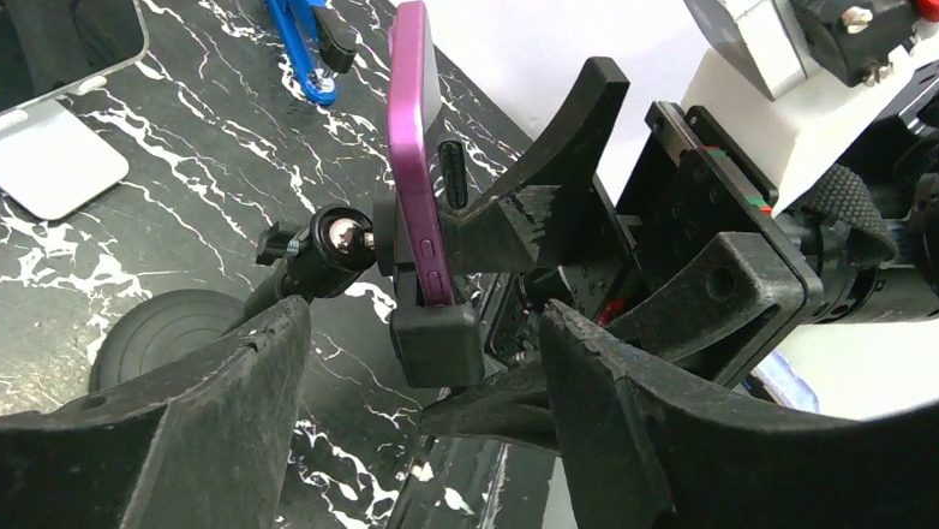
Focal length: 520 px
To be in the horizontal centre of the wrist-camera image, the white stand near (35, 150) would need to be nudged to the right.
If the robot picked up the purple phone near (410, 141), it would carry it to the white stand near (35, 150) by moving it to the left in the frame.
The depth of the white stand near (35, 150) relative to the purple phone near (410, 141), from the camera's perspective: farther.
